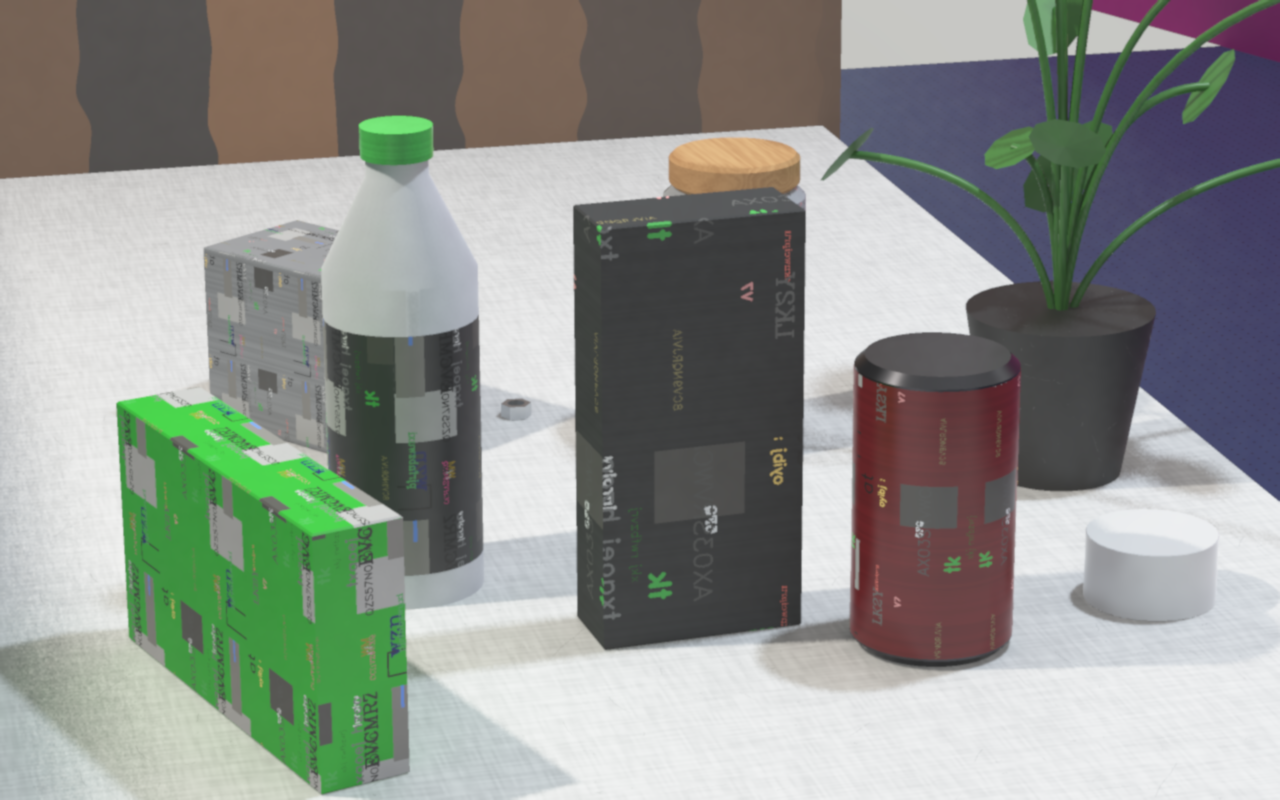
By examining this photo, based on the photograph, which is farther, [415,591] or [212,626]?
[415,591]

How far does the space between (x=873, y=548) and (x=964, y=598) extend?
41mm

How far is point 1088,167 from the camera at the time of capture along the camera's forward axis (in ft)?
5.369

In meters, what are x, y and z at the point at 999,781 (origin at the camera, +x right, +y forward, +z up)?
(0.133, 1.292, -0.141)

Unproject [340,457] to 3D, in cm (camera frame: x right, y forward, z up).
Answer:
(-12.4, 144.6, -2.4)

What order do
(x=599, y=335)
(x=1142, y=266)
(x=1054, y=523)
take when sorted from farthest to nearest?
1. (x=1142, y=266)
2. (x=1054, y=523)
3. (x=599, y=335)

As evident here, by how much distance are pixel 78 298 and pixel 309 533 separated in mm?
662

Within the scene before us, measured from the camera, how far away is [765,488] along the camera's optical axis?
1.412 m

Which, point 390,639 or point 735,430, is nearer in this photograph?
point 390,639

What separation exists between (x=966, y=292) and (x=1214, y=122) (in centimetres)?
413.5

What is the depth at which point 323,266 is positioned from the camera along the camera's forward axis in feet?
4.713

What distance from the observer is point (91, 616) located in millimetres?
1449

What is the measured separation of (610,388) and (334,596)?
17.0cm

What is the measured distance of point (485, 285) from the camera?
1.900 m

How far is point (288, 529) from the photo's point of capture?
126.7cm

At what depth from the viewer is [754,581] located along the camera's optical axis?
4.671ft

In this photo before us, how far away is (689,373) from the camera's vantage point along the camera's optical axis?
138.6 centimetres

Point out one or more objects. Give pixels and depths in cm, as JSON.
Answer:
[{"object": "cylinder", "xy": [1150, 565], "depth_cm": 143.1}]
